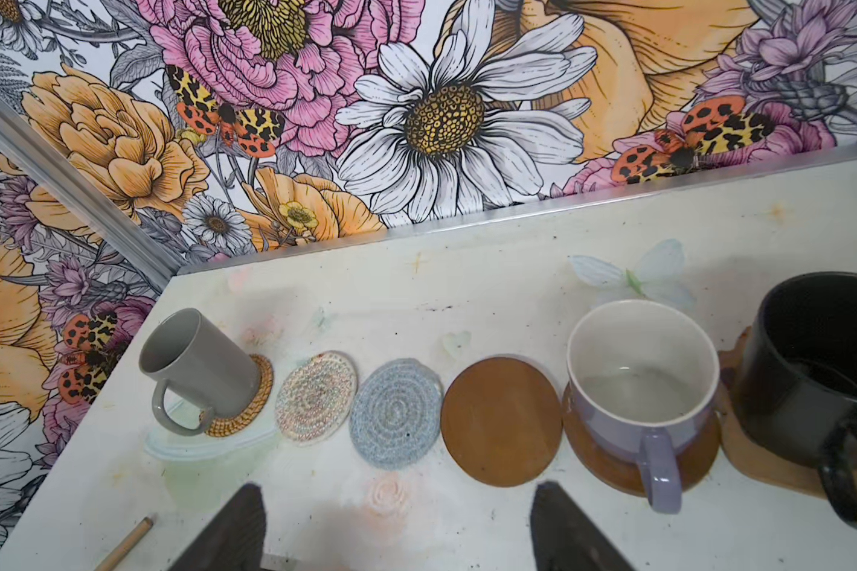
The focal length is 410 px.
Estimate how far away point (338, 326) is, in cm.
53.5
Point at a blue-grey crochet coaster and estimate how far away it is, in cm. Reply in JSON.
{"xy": [394, 424], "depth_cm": 41.0}
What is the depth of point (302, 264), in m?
0.649
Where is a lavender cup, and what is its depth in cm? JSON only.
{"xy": [640, 354], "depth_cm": 32.5}
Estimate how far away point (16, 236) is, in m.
0.629
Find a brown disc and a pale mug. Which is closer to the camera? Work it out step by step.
Brown disc: pixel (499, 409), depth ≈ 37.3 cm
Pale mug: pixel (193, 361), depth ≈ 43.6 cm
Compare the depths: 37.3 < 43.6
Answer: brown disc
